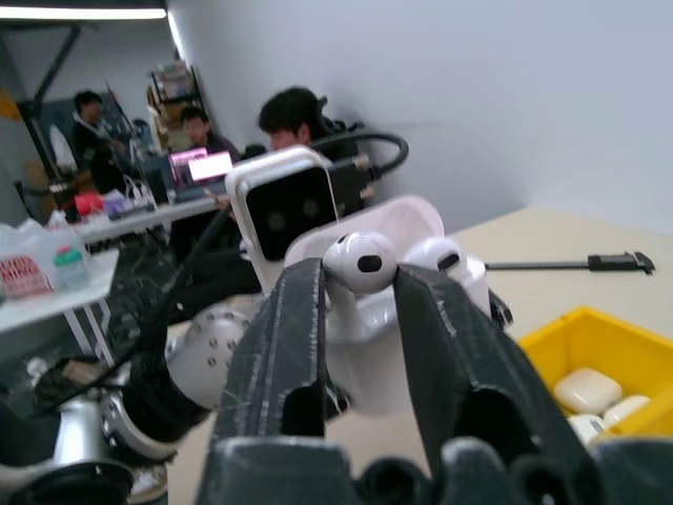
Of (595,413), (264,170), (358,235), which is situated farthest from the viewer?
(595,413)

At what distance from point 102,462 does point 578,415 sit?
0.355m

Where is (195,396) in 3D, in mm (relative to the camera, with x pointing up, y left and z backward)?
(-92, 88, -260)

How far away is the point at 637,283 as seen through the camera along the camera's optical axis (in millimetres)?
548

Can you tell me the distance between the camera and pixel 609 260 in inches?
23.33

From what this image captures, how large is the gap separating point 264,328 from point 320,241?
9.8cm

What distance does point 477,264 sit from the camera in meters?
0.135

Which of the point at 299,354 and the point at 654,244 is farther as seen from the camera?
the point at 654,244

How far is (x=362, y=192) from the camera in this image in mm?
214

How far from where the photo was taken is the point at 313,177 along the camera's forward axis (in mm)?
192

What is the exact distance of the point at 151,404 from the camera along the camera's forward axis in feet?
0.855

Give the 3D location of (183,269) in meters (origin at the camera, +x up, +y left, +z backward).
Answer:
(-0.012, 0.094, -0.256)

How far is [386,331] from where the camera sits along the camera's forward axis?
119mm

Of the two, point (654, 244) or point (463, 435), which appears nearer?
point (463, 435)

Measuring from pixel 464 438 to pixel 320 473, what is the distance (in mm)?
28

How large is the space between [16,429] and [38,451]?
23 millimetres

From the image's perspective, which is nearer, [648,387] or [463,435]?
[463,435]

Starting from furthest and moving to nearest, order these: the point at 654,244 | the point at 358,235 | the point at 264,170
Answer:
the point at 654,244
the point at 264,170
the point at 358,235

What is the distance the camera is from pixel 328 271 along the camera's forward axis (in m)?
0.104

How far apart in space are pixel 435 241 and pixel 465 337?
0.217 ft

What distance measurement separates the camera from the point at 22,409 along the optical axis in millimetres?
270

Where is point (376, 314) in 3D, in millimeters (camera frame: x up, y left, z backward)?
(-18, -12, -119)

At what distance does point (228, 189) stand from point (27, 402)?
23.1cm
